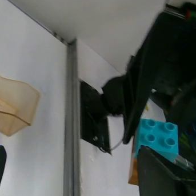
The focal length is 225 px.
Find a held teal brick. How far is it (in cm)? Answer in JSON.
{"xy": [155, 139], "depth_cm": 18.6}
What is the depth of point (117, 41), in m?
0.77
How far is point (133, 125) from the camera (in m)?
0.22
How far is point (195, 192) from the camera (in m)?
0.07
